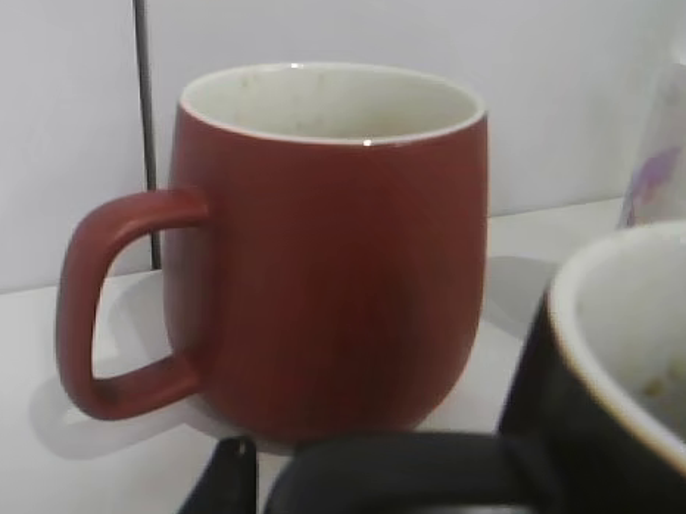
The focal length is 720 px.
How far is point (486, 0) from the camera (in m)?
0.284
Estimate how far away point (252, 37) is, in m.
0.257
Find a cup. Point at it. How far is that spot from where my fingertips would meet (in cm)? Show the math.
Where the fingertips would meet: at (273, 510), depth ≈ 12.0 cm
Cup: at (320, 212), depth ≈ 15.8 cm
Ahead = object depth - fingertip depth = 15.8 - 12.0 = 3.8 cm
Right of the fingertips ≈ 1.1 cm
Down from the fingertips ≈ -5.4 cm
Straight-line distance = sqrt(ahead^2 + right^2 + down^2) = sqrt(3.8^2 + 1.1^2 + (-5.4)^2) = 6.7 cm
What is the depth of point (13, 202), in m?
0.255
